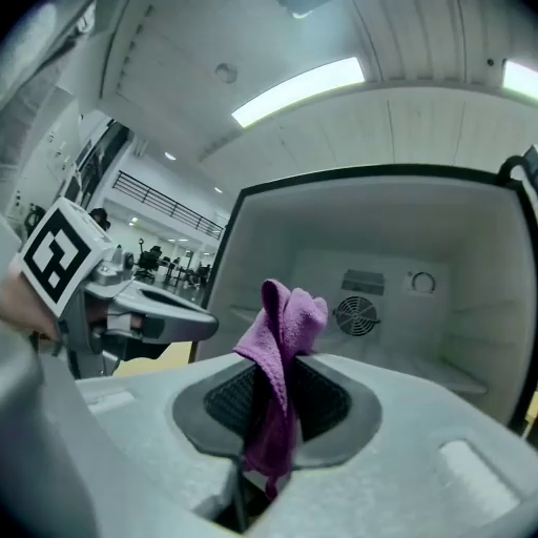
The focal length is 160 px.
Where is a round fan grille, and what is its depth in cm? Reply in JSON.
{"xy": [355, 312], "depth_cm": 30.0}
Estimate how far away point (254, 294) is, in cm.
30.9
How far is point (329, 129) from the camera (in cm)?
135.6
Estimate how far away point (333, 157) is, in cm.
172.1
